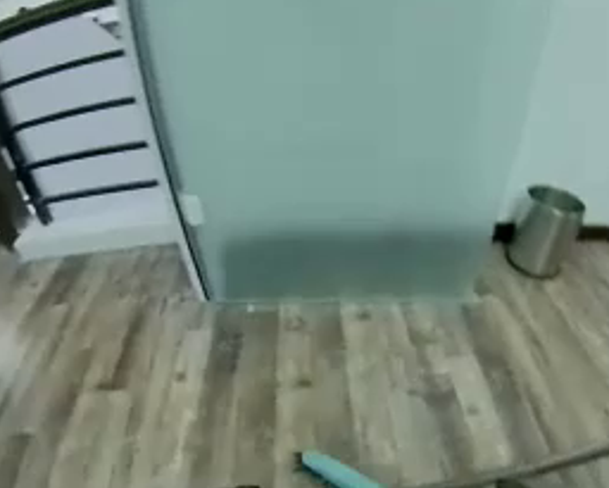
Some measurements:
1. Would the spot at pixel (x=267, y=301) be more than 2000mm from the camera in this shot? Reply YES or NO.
NO
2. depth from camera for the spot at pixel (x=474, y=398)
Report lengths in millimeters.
817
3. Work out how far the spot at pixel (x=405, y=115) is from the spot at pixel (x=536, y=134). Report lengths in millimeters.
667
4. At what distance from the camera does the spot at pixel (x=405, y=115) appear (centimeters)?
82.1
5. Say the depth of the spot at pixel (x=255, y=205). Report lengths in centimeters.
100.0
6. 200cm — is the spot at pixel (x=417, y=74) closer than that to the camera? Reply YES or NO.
YES
